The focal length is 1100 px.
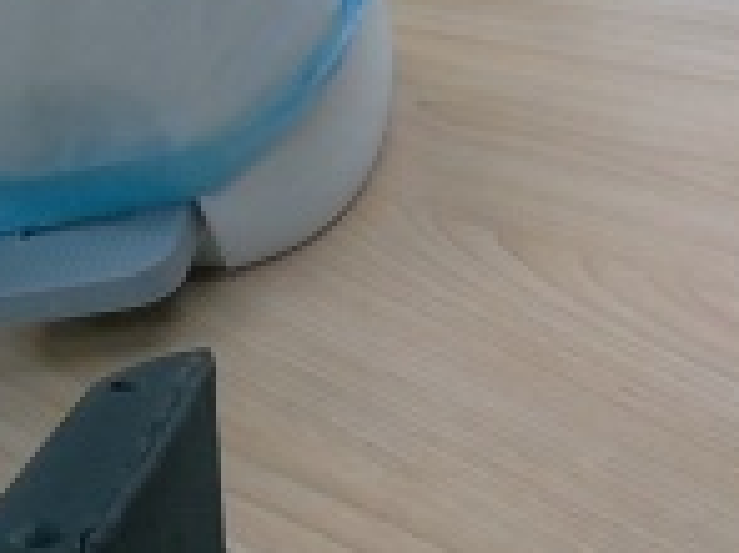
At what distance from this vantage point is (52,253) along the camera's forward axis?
311 millimetres

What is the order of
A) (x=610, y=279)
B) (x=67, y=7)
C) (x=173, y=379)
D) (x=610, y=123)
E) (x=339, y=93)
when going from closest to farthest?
(x=173, y=379)
(x=67, y=7)
(x=610, y=279)
(x=339, y=93)
(x=610, y=123)

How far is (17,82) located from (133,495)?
0.22 meters

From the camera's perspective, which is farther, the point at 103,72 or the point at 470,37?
the point at 470,37

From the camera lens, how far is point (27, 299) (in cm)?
30.1

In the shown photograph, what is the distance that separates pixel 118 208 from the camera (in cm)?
31.5

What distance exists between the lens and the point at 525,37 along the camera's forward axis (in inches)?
16.42

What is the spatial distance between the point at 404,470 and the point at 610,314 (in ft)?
0.23

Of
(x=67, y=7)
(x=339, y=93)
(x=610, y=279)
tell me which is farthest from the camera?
(x=339, y=93)

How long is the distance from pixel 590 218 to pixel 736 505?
11.4 centimetres

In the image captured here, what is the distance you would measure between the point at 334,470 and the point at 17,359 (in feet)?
0.38

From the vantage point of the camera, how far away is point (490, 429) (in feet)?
0.87

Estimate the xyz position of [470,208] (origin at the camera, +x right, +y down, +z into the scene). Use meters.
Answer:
(0.031, -0.021, 0.338)

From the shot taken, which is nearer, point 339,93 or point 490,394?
point 490,394

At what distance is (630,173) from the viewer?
0.34 metres

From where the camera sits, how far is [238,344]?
31.1 cm

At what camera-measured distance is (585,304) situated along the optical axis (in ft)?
0.96

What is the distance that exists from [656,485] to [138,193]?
0.16 m

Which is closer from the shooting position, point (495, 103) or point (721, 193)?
point (721, 193)

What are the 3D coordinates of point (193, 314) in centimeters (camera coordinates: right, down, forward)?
(-5.1, 1.2, 32.7)

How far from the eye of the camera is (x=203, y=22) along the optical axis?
27.5 centimetres

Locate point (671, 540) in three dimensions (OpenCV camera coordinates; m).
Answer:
(0.065, 0.056, 0.227)

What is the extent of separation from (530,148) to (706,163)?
0.188ft
